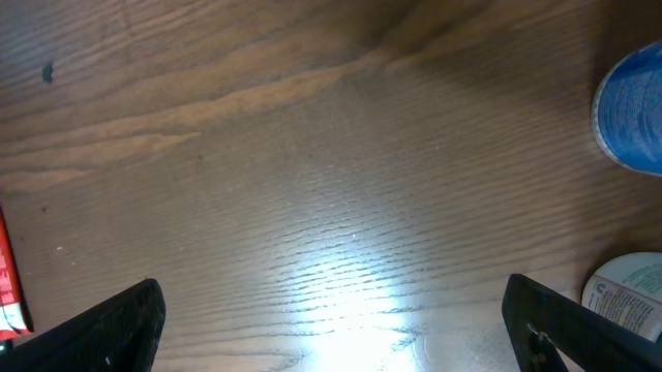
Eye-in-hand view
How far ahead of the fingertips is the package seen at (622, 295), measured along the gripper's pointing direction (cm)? That'd be 6.4 cm.
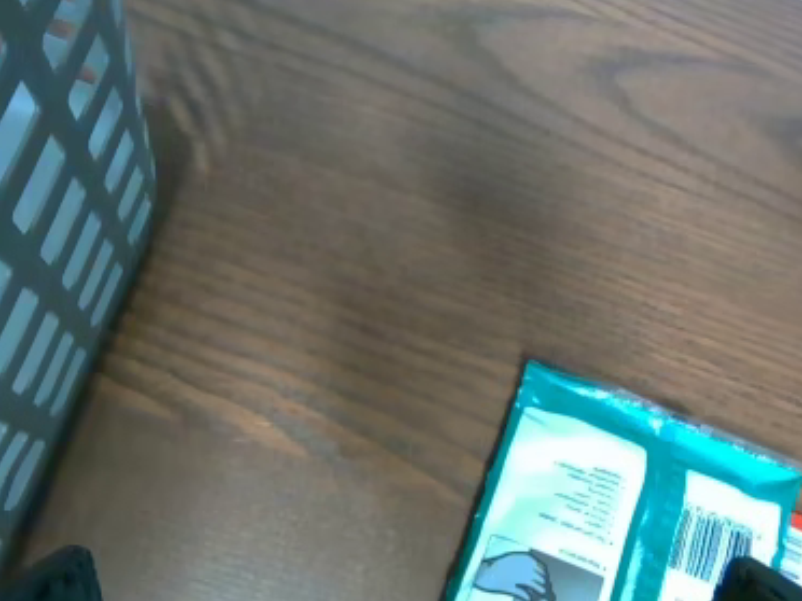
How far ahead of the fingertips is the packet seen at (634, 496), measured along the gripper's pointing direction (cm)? That'd be 17.7 cm.
